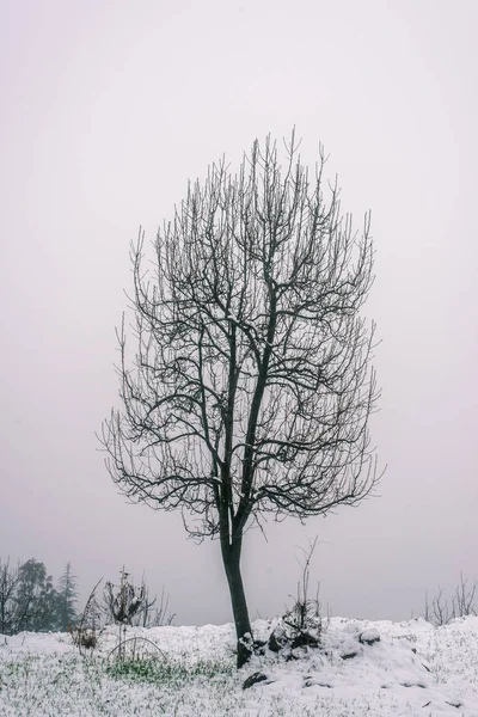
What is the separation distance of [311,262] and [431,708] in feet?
26.6

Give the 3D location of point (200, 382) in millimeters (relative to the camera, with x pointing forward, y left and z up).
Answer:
(12227, 842, -531)

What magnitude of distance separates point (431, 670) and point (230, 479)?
5209mm

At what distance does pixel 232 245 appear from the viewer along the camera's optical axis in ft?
40.4

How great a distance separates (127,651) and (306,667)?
512cm

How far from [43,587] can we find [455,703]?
48312mm

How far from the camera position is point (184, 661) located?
12227 mm

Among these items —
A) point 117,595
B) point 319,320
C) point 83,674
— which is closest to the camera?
point 83,674

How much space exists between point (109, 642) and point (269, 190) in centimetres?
1167

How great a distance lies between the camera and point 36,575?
164ft

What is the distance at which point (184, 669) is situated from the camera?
10938mm

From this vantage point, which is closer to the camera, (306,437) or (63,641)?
(306,437)

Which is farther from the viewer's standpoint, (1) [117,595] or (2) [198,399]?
(1) [117,595]

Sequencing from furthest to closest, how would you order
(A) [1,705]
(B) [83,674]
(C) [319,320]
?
(C) [319,320], (B) [83,674], (A) [1,705]

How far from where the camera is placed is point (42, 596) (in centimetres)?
4638

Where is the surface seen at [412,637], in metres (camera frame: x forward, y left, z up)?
(14.34, -4.42, -7.09)

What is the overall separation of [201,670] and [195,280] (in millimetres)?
7801

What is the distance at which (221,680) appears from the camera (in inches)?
396

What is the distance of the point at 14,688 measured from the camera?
8.75 m

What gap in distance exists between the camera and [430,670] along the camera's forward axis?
10500 millimetres

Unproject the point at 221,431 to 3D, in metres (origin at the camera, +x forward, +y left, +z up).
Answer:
(12.19, 0.37, -1.59)

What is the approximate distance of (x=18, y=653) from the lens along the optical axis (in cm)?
1189

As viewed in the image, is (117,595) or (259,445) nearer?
(259,445)
